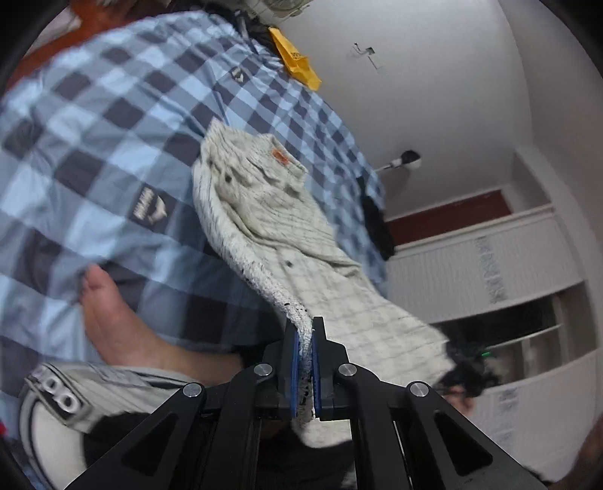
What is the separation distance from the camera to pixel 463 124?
1676 millimetres

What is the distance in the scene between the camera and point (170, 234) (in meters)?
0.35

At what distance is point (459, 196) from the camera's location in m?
2.57

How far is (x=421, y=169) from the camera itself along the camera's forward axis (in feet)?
7.71

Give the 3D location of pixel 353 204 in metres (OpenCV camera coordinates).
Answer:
(0.238, -0.280, 1.105)

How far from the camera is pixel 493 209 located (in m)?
2.17

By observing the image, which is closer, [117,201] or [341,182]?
[117,201]

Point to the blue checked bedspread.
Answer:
[113, 113]

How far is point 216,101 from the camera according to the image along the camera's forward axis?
0.48m

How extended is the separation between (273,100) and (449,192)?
9.037 feet

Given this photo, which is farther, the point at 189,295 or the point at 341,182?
the point at 341,182

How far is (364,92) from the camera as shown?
5.544 feet

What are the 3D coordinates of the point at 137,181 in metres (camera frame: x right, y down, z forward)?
(-0.289, -0.137, 0.305)

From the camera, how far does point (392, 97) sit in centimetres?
166.6

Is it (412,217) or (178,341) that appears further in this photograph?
(412,217)

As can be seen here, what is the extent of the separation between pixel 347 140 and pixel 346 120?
3.754 ft

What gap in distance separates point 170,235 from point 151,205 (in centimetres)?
6.3

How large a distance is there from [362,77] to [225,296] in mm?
2160

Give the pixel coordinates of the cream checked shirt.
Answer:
(271, 226)
